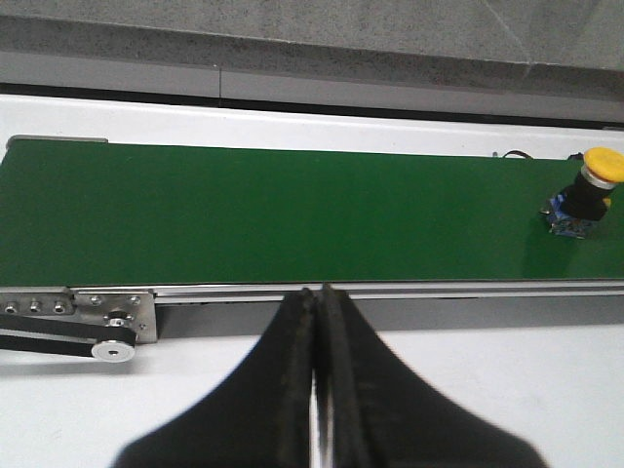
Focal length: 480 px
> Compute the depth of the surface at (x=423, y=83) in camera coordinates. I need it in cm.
59.0 cm.
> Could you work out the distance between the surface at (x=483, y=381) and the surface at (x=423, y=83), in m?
0.359 m.
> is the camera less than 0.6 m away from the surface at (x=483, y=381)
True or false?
True.
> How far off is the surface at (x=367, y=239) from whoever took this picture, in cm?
37.9 cm.
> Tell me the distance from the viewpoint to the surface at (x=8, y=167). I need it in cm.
37.9 cm.
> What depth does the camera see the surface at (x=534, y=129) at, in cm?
65.6 cm.
